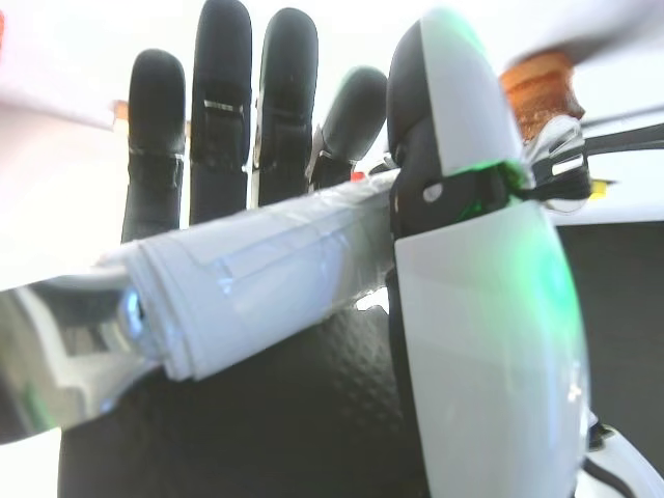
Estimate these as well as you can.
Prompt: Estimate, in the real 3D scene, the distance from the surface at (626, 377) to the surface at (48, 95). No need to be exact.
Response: As the crow flies, the surface at (626, 377) to the surface at (48, 95) is 922mm.

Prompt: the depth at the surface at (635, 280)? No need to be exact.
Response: The scene depth at the surface at (635, 280) is 580mm.

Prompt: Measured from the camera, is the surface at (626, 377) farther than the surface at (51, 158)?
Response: yes

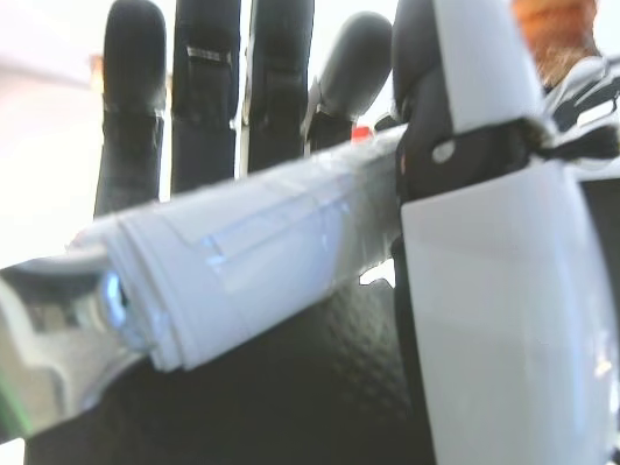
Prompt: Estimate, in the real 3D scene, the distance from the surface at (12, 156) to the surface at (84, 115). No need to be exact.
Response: As the crow flies, the surface at (12, 156) to the surface at (84, 115) is 62mm.

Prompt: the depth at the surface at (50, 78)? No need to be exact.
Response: The scene depth at the surface at (50, 78) is 291mm.

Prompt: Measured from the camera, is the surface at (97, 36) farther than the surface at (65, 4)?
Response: yes

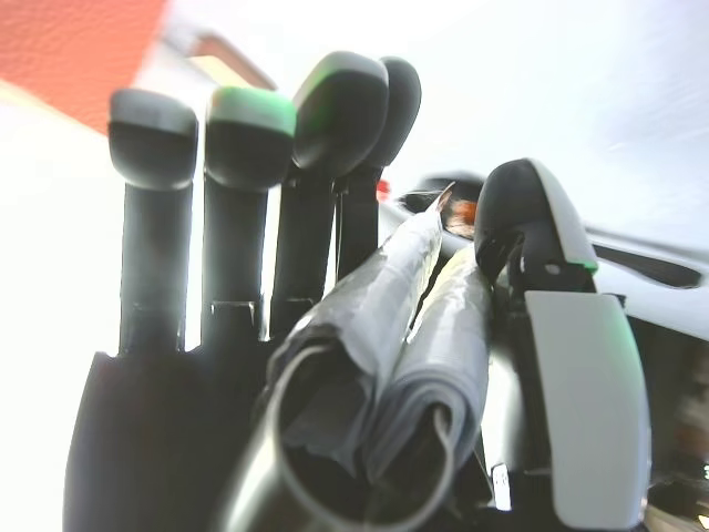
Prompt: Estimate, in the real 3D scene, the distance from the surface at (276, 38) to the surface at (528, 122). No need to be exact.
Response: As the crow flies, the surface at (276, 38) to the surface at (528, 122) is 167mm.

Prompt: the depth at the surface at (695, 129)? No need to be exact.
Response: The scene depth at the surface at (695, 129) is 153mm.

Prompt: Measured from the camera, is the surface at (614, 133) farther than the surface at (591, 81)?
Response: yes

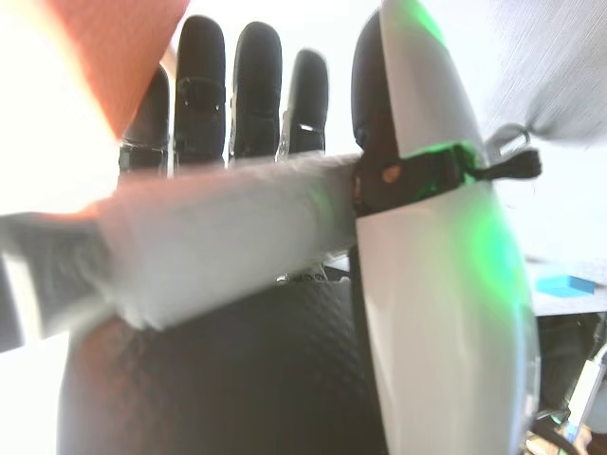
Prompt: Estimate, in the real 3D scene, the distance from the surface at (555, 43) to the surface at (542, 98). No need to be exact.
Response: As the crow flies, the surface at (555, 43) to the surface at (542, 98) is 32mm.

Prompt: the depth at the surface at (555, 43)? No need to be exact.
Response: The scene depth at the surface at (555, 43) is 117mm.

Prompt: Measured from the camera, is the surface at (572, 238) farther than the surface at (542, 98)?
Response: yes

